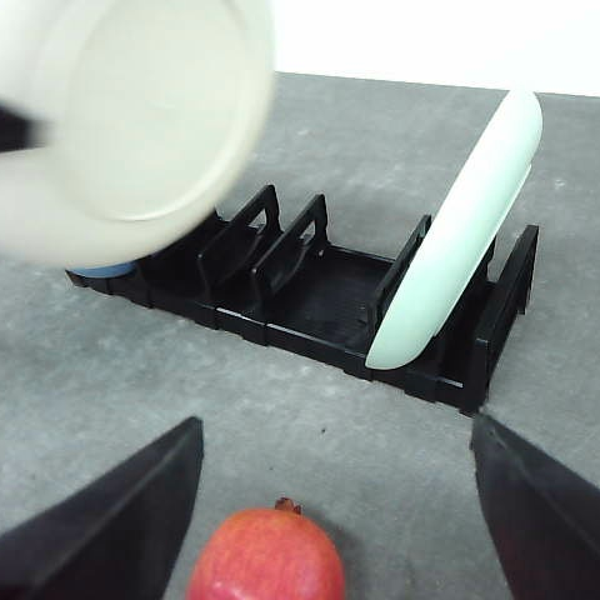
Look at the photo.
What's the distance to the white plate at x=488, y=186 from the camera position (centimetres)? 27.6 cm.
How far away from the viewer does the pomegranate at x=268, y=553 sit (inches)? 10.3 in.
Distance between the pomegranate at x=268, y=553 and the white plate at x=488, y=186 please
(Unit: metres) 0.202 m.
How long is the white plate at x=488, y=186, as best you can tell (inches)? 6.7 in.
